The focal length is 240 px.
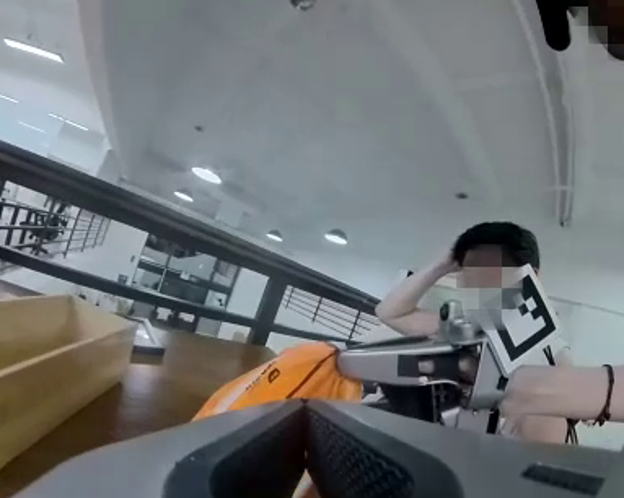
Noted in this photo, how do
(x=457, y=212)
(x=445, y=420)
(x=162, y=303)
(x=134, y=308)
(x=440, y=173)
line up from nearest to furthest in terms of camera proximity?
(x=445, y=420) < (x=162, y=303) < (x=440, y=173) < (x=457, y=212) < (x=134, y=308)

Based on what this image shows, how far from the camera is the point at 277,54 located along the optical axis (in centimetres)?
247.7

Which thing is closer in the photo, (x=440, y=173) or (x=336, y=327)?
(x=440, y=173)

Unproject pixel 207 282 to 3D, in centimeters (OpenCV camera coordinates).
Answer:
(-316.1, 97.1, 705.3)

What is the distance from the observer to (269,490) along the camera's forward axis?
6.7cm

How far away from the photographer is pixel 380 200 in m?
4.38

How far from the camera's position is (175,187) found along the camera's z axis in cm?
582.2

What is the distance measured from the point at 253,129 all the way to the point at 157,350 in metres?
3.92

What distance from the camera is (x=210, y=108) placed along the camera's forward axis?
337.6cm

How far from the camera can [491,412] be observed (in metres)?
0.15

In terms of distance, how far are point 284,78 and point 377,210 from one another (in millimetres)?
2805

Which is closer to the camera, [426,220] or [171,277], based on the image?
[426,220]

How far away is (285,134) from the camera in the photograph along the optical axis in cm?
361.0

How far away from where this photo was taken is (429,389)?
0.19m

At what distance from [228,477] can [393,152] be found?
12.432 feet

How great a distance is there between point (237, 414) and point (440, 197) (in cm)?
438.1

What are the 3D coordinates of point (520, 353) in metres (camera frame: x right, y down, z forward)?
(0.158, 0.074, 0.142)

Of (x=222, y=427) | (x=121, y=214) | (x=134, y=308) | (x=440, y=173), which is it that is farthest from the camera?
(x=134, y=308)

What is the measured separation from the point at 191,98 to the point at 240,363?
4.08 m

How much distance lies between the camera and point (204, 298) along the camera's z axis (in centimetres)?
690.9

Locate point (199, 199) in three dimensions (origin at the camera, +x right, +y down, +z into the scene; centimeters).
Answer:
(-283.2, -130.5, 592.6)

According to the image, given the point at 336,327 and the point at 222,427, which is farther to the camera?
the point at 336,327

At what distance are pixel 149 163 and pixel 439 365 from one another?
21.198 ft
